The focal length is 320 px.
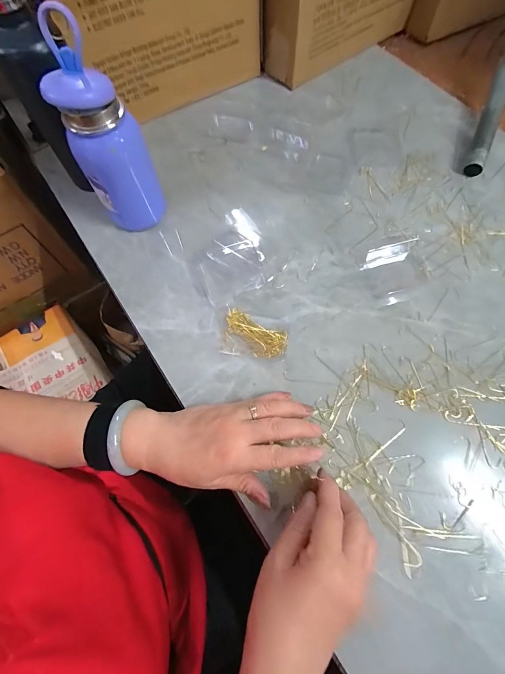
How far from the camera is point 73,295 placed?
0.755 metres

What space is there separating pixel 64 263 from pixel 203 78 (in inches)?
17.72

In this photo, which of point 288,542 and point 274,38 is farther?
point 274,38

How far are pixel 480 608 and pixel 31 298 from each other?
0.858 meters

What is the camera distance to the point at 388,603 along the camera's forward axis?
27.1 cm

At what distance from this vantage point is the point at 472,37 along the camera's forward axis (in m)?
0.574

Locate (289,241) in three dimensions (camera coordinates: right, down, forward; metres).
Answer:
(0.047, -0.122, 0.406)

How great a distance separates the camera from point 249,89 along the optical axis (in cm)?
52.8

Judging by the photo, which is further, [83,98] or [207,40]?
[207,40]

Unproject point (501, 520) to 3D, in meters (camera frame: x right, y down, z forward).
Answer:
(0.228, 0.168, 0.292)

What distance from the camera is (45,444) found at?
28.0 cm

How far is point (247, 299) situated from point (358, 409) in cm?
17.3

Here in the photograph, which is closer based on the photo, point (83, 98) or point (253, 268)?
point (83, 98)

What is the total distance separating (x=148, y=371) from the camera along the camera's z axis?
0.593 meters

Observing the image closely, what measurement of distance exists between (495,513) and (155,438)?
31.9 cm

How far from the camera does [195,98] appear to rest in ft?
1.687

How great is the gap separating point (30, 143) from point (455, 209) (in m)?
0.621

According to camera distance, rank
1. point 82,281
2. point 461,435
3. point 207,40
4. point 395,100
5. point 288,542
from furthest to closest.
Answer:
1. point 82,281
2. point 395,100
3. point 207,40
4. point 461,435
5. point 288,542

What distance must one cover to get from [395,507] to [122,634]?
0.237 m

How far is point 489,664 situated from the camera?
257 millimetres

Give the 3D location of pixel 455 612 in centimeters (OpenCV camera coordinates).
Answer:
(17.0, 23.1, 26.7)

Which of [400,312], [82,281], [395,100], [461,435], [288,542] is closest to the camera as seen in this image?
[288,542]

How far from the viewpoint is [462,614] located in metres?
0.267
